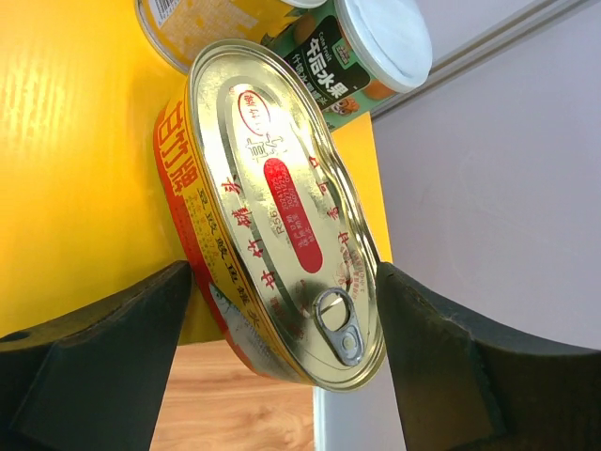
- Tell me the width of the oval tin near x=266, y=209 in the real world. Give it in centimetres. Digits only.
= 7.8
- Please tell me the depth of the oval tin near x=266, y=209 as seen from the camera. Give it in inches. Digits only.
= 5.5
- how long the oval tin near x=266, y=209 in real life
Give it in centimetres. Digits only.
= 13.6
